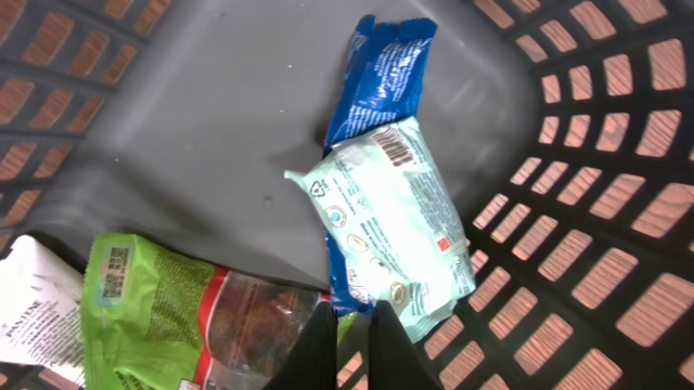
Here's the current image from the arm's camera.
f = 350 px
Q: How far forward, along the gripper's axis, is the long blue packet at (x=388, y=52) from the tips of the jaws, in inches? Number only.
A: 4.8
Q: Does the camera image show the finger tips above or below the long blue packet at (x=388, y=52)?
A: below
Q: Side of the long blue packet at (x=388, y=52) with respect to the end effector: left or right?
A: right
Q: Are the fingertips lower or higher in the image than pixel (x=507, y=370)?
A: higher
